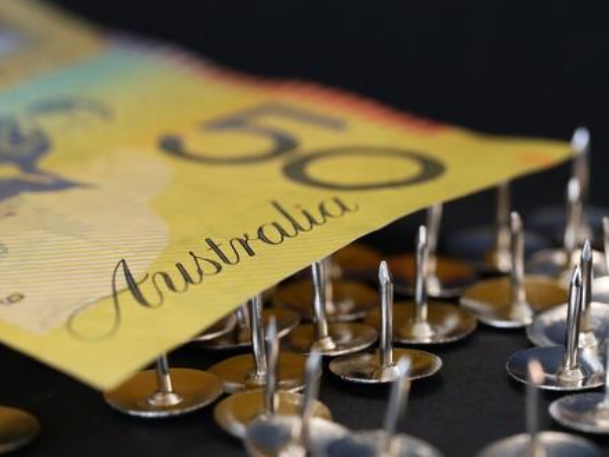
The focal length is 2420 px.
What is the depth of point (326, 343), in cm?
20.9
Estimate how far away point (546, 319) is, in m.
0.21
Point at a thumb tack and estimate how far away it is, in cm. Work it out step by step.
Position in the image: (385, 351)
Endpoints: (379, 383), (387, 264)
Size in pixels = sqrt((387 - 379)^2 + (383 - 264)^2) = 119 px
True size: about 1.0 cm
Distance = focal length * true size / size in pixels = 2420 * 1.0 / 119 = 20.3 cm
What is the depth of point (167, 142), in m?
0.25
